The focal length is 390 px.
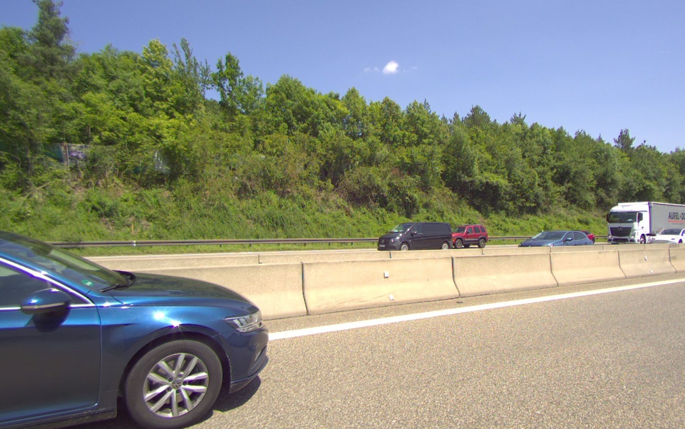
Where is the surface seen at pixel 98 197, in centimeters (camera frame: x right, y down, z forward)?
(-1734, -113, 2770)

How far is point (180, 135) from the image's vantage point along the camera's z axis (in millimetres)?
30831

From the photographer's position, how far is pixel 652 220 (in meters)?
37.0

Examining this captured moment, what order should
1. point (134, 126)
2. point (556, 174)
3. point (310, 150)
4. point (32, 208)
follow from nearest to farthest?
point (32, 208), point (134, 126), point (310, 150), point (556, 174)

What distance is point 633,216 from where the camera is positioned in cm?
3585

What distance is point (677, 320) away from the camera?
6.12 meters

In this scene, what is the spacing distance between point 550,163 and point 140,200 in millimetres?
54417

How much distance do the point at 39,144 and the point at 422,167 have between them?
3721 cm

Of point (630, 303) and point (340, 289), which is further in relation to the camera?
point (630, 303)

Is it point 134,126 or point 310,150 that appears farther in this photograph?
point 310,150

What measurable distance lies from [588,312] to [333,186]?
34.3 metres

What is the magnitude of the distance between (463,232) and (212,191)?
2056 cm

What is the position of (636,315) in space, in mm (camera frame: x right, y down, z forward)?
(4924, 1633, 6416)

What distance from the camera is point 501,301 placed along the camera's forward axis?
7424 mm

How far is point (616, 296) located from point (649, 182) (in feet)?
267

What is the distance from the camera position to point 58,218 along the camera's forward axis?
85.5 feet

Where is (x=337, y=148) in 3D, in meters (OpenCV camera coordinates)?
(-0.50, -6.73, 41.36)

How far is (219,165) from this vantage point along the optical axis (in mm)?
35012

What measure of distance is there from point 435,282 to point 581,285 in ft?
14.5

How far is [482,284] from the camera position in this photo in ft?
27.9

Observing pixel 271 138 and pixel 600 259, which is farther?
pixel 271 138

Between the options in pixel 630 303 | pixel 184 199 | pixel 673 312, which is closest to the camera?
pixel 673 312

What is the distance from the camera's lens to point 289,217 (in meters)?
34.5
